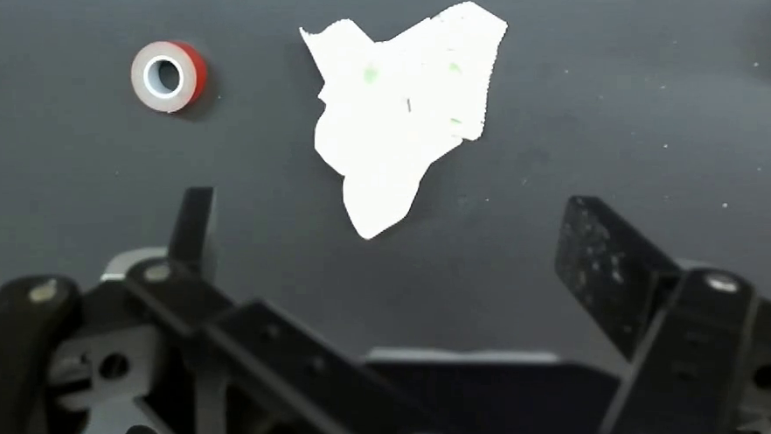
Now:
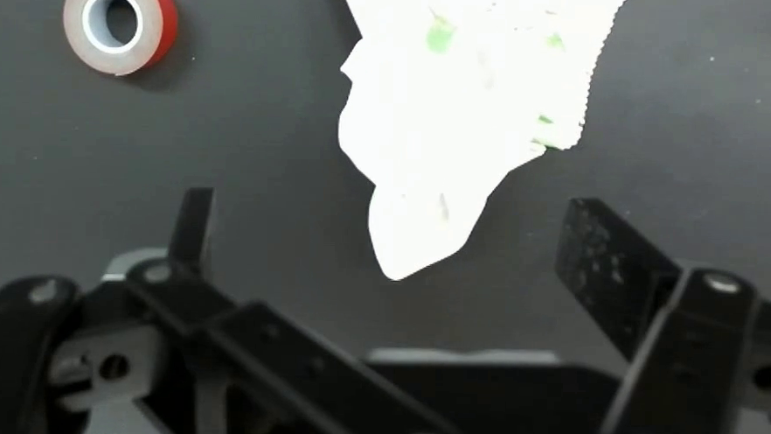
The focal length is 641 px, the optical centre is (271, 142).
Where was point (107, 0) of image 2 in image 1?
[159, 63]
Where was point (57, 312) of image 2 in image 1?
on the gripper
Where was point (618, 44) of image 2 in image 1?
[503, 66]
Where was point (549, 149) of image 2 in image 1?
[464, 140]
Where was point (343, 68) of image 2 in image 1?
[319, 96]
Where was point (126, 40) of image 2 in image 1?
[173, 88]
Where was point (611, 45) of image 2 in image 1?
[498, 67]
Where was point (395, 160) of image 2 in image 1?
[355, 155]
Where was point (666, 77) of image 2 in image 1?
[537, 86]
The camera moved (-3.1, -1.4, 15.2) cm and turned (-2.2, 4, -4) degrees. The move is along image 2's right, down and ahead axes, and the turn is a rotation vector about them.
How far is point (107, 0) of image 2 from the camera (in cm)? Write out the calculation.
Same point in image 1: (159, 63)
Lens distortion: small
Without the rotation = (159, 63) rotated by (2.2, -4, 4) degrees = (118, 27)
Disparity in y = 27 - 0 = 27 px
Pixels from centre = 27 - 142 = -115 px
Depth = (focal length * move down - pixels from centre * move ahead) / disparity = (641 * (-1.4) - (-115) * 15.2) / 27 = (-897.4 - (-1748)) / 27 = 850.6 / 27 = 31.5 cm
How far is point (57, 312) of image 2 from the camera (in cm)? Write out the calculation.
Same point in image 1: it moves with the camera, so can't triangulate
Depth by eye ≈ 10.2 cm
